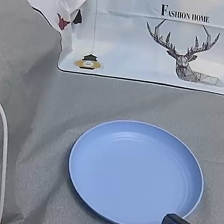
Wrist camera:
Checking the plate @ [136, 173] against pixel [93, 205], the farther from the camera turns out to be the plate @ [136, 173].
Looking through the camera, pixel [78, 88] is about 56.3 centimetres away.
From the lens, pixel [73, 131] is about 45.8 centimetres away.
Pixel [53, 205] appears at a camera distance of 34.2 centimetres.
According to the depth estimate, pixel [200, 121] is 53.8 centimetres from the camera.
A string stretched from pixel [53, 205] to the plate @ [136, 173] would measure 13.2 centimetres.
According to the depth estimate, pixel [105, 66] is 64.2 centimetres from the camera.
